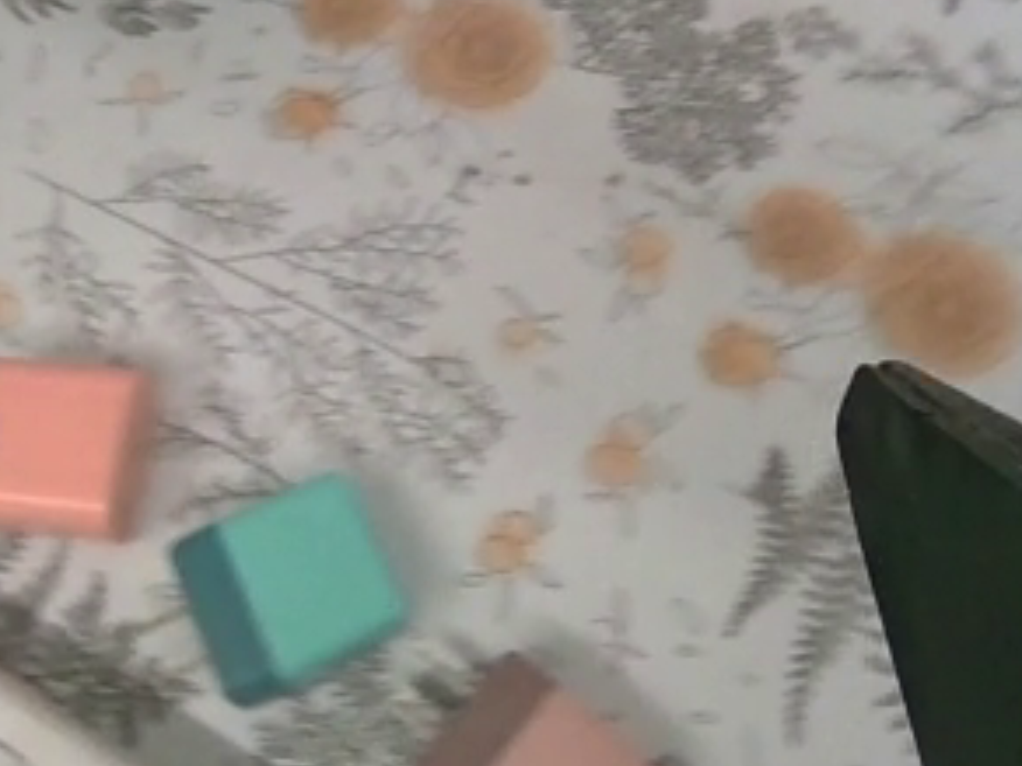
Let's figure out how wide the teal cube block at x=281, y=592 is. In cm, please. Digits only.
4

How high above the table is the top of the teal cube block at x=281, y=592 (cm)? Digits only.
3

